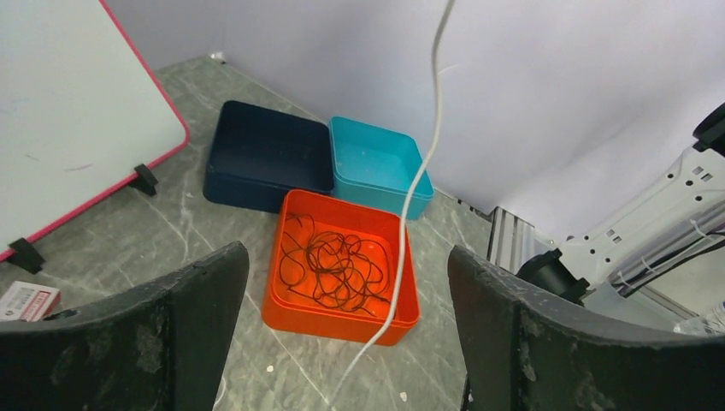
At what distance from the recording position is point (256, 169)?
0.601 metres

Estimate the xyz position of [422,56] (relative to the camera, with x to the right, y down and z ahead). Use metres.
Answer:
(0.114, -0.282, 0.685)

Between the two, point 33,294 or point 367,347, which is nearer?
point 33,294

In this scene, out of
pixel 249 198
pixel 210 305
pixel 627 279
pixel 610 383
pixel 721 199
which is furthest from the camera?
pixel 627 279

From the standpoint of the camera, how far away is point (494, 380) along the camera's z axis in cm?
9.8

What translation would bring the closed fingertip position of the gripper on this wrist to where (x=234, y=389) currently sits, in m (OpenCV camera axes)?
(-0.122, 0.166, 0.221)

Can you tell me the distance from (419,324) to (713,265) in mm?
644

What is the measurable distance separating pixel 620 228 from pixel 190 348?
0.489 meters

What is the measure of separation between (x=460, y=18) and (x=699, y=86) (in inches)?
15.04

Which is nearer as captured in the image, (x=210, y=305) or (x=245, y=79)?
(x=210, y=305)

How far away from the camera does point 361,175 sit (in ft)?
2.281

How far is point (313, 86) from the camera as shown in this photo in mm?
801

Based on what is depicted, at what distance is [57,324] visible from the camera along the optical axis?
0.067m

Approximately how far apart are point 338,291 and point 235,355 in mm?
151

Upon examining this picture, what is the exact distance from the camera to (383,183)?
0.705 meters

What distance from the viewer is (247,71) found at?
0.842 meters

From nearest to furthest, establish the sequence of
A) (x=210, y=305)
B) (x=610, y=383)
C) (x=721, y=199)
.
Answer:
(x=610, y=383) → (x=210, y=305) → (x=721, y=199)

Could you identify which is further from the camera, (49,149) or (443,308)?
(443,308)

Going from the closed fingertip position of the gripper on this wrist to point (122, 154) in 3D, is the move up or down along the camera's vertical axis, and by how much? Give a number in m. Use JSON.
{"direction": "up", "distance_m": 0.084}

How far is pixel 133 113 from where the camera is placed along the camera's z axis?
473 millimetres

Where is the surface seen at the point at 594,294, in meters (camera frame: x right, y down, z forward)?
(0.452, 0.167, 0.710)

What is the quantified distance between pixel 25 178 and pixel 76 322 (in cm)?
42.3

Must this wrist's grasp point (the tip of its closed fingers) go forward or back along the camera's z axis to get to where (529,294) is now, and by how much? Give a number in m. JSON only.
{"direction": "back", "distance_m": 0.054}

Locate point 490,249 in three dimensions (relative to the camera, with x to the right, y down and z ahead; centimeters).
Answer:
(24.2, 7.8, 69.4)

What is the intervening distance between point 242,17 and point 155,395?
0.846 meters

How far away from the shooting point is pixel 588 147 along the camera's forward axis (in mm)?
667

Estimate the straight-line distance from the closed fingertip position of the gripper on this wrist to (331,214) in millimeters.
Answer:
404
